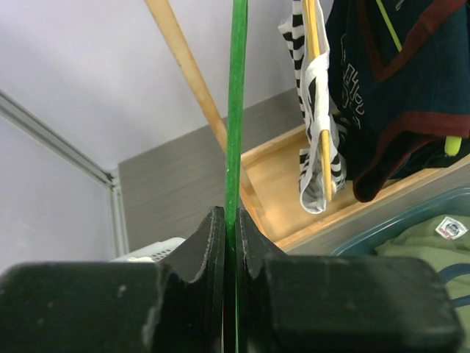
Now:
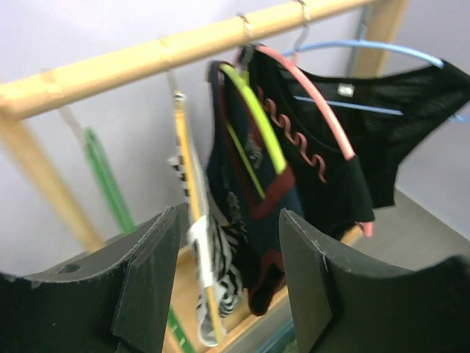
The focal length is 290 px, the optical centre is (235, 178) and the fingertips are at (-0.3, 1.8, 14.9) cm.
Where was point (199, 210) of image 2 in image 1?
[319, 47]
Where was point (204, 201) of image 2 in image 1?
[326, 39]
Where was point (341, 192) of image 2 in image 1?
out of view
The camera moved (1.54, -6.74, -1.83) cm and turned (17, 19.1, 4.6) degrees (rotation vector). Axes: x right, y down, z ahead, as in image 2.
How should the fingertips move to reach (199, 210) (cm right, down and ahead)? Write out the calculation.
Same point in image 1: (319, 47)
Lens distortion: small
Corrected for the turn = (319, 47) rotated by (-17, -19.1, -4.6) degrees = (211, 142)
Shift in y = 142 - 210 = -68 px
Pixels from centre = 142 - 178 = -36 px
Depth = (focal length × move down - pixels from centre × move ahead) / shift = (290 × (-6.74) - (-36) × (-1.83)) / (-68) = (-1954.6 - 65.88) / (-68) = -2020.48 / (-68) = 29.7 cm
Right of the camera = (x - centre x) × depth / focal length = (199 - 235) × 29.7 / 290 = -3.7 cm
Down from the camera = (y - centre y) × depth / focal length = (210 - 178) × 29.7 / 290 = 3.3 cm
Offset = (right, down, depth) - fingertips = (-3.7, 3.3, 29.7) - (-0.3, 1.8, 14.9) = (-3.4, 1.5, 14.8) cm
Between the fingers? no
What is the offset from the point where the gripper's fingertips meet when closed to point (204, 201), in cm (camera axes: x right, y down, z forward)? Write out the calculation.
Same point in image 1: (326, 39)
Lens distortion: small
Corrected for the turn = (326, 39) rotated by (-17, -19.1, -4.6) degrees = (216, 136)
Shift in y = 136 - 201 = -65 px
Pixels from centre = 136 - 178 = -42 px
Depth = (focal length × move down - pixels from centre × move ahead) / shift = (290 × (-6.74) - (-42) × (-1.83)) / (-65) = (-1954.6 - 76.86) / (-65) = -2031.46 / (-65) = 31.3 cm
Right of the camera = (x - centre x) × depth / focal length = (204 - 235) × 31.3 / 290 = -3.3 cm
Down from the camera = (y - centre y) × depth / focal length = (201 - 178) × 31.3 / 290 = 2.5 cm
Offset = (right, down, depth) - fingertips = (-3.3, 2.5, 31.3) - (-0.3, 1.8, 14.9) = (-3.0, 0.7, 16.4) cm
Between the fingers? no
